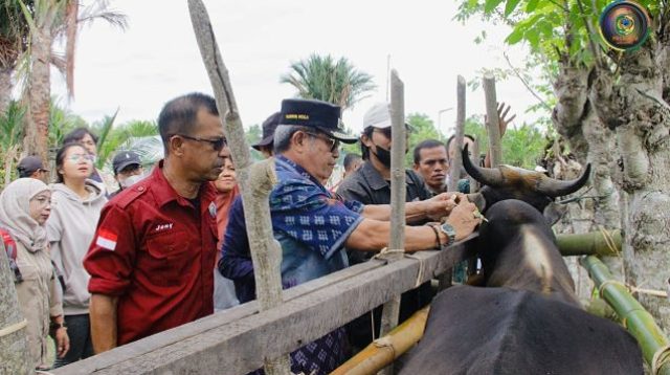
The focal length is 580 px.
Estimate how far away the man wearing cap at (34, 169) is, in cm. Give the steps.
Edges: (17, 170), (48, 170)
Real span ≈ 25.6 cm
Span in the image = 48 - 17 = 31 px
Distance = focal length × real span / span in the image = 580 × 25.6 / 31 = 479.0 cm
